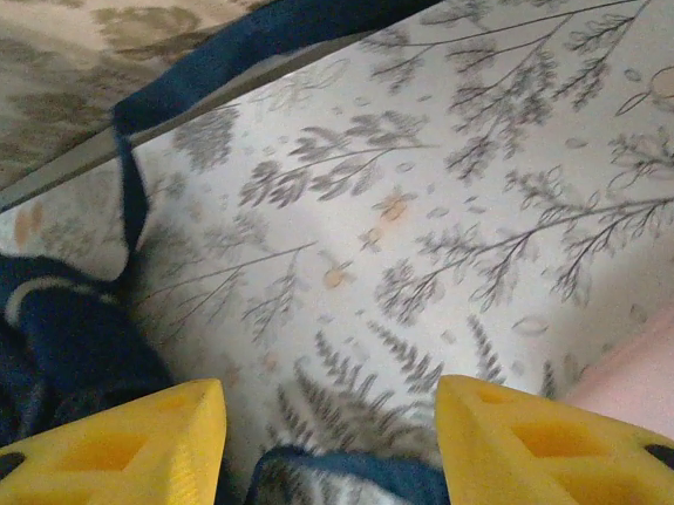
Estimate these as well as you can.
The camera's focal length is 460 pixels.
Q: The smooth pink pouch at (638, 388) would end up on which side, left or right, if the picture were turned through 360°?
A: right
Q: Suppose something hits the smooth pink pouch at (638, 388) on the side next to the limp blue strap at (263, 25). Does the smooth pink pouch at (638, 388) move right or left in the image?
A: right
Q: In a Cartesian frame with y pointing up over the image, would subtracting the y of the limp blue strap at (263, 25) from the y of the smooth pink pouch at (638, 388) give a positive or negative number?
A: negative
Q: If the items were listed from top to bottom as they appear in the image, would the limp blue strap at (263, 25) come before the smooth pink pouch at (638, 388)?
A: yes
